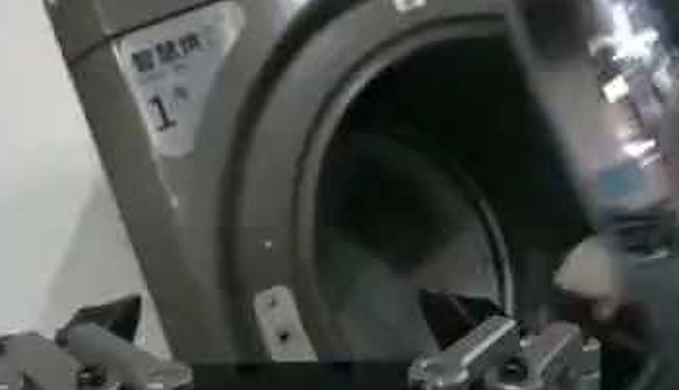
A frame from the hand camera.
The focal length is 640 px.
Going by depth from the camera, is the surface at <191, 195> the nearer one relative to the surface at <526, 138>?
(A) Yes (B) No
(A) Yes
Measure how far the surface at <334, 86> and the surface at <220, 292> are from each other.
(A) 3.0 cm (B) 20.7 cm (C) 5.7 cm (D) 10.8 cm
(B) 20.7 cm
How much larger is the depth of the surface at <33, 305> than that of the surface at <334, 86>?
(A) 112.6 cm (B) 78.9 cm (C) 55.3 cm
(C) 55.3 cm
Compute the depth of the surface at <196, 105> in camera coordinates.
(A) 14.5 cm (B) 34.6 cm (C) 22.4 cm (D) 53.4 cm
(D) 53.4 cm
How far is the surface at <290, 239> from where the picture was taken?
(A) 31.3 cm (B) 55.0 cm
(B) 55.0 cm
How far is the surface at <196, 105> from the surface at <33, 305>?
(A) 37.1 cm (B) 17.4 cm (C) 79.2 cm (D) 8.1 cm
(C) 79.2 cm
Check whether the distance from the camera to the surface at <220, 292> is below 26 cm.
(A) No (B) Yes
(A) No
